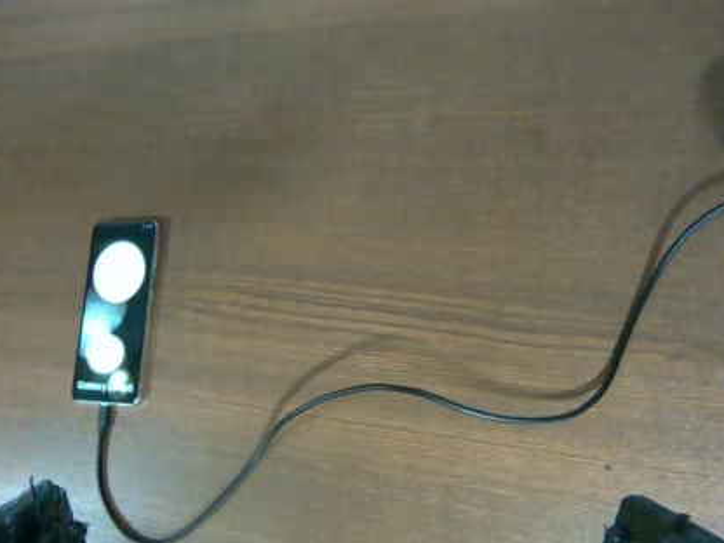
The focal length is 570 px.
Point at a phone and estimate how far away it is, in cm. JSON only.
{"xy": [113, 345], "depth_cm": 49.9}
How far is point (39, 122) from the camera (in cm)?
58.6
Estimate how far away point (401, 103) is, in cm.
46.9
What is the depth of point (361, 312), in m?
0.444
